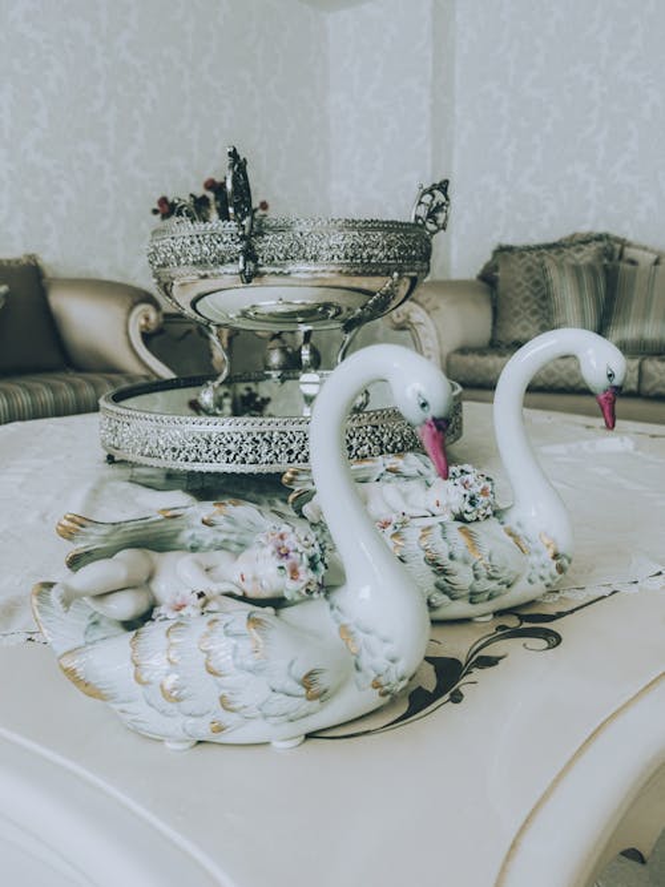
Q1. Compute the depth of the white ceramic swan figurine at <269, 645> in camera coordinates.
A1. 2.5 feet

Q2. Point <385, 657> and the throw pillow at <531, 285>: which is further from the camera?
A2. the throw pillow at <531, 285>

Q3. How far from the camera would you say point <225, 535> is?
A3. 3.0 feet

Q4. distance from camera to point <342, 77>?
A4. 14.0 feet

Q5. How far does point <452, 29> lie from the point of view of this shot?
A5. 12.9 feet

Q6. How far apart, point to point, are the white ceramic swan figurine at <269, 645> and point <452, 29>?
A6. 11.7 feet

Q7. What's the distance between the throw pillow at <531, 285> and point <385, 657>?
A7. 8.6 feet

